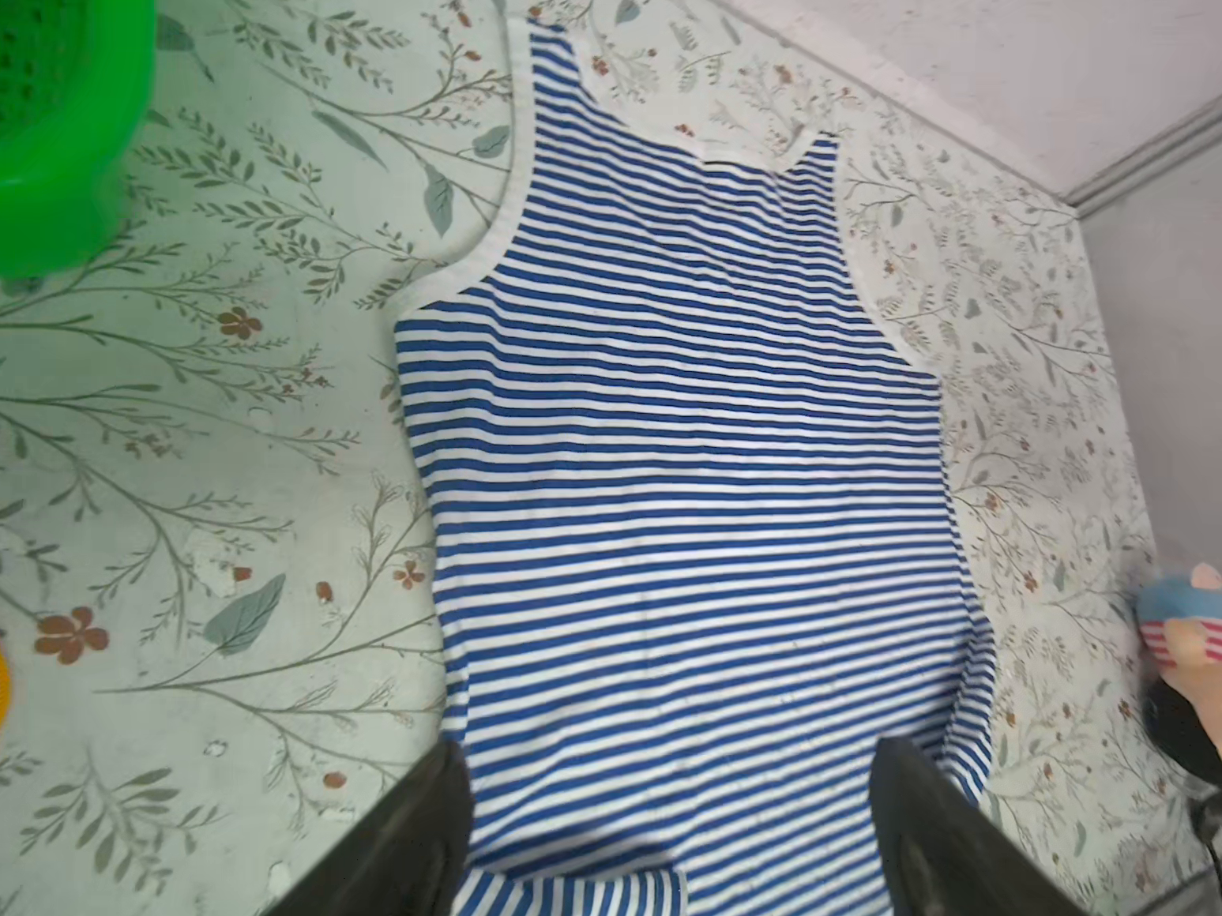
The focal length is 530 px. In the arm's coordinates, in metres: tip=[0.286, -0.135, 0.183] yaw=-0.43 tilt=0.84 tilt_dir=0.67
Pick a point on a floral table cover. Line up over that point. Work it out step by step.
Floral table cover: at (198, 538)
Spot straight below the gripper: (503, 677)
Error right in the picture ≈ -0.120 m
Error up in the picture ≈ 0.055 m
Picture right, in the arm's axes = (cos(yaw), sin(yaw)) = (cos(-0.43), sin(-0.43)) = (0.909, -0.417)
Picture up, in the arm's axes = (-sin(yaw), cos(yaw)) = (0.417, 0.909)
Move = error right × picture right + error up × picture up = -0.120 × (0.909, -0.417) + 0.055 × (0.417, 0.909) = (-0.086, 0.100) m
Goal = tip + move = (0.286, -0.135) + (-0.086, 0.100) = (0.200, -0.035) m
Length of the move = √((-0.086)² + 0.100²) = 0.132 m
Lined up before moving (within 0.02 m)? 0.132 ≥ 0.02, so no
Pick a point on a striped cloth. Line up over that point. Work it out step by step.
Striped cloth: at (709, 610)
Spot straight below the gripper: (503, 677)
Error right in the picture ≈ 0.111 m
Error up in the picture ≈ 0.029 m
Picture right, in the arm's axes = (cos(yaw), sin(yaw)) = (cos(-0.43), sin(-0.43)) = (0.909, -0.417)
Picture up, in the arm's axes = (-sin(yaw), cos(yaw)) = (0.417, 0.909)
Move = error right × picture right + error up × picture up = 0.111 × (0.909, -0.417) + 0.029 × (0.417, 0.909) = (0.113, -0.020) m
Goal = tip + move = (0.286, -0.135) + (0.113, -0.020) = (0.399, -0.155) m
Length of the move = √(0.113² + (-0.020)²) = 0.115 m
Lined up before moving (within 0.02 m)? 0.115 ≥ 0.02, so no
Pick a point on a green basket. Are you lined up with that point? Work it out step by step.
Green basket: at (62, 176)
Spot straight below the gripper: (503, 677)
Error right in the picture ≈ -0.143 m
Error up in the picture ≈ 0.138 m
Picture right, in the arm's axes = (cos(yaw), sin(yaw)) = (cos(-0.43), sin(-0.43)) = (0.909, -0.417)
Picture up, in the arm's axes = (-sin(yaw), cos(yaw)) = (0.417, 0.909)
Move = error right × picture right + error up × picture up = -0.143 × (0.909, -0.417) + 0.138 × (0.417, 0.909) = (-0.072, 0.185) m
Goal = tip + move = (0.286, -0.135) + (-0.072, 0.185) = (0.214, 0.050) m
Length of the move = √((-0.072)² + 0.185²) = 0.199 m
Lined up (within 0.02 m)? 0.199 ≥ 0.02, so no
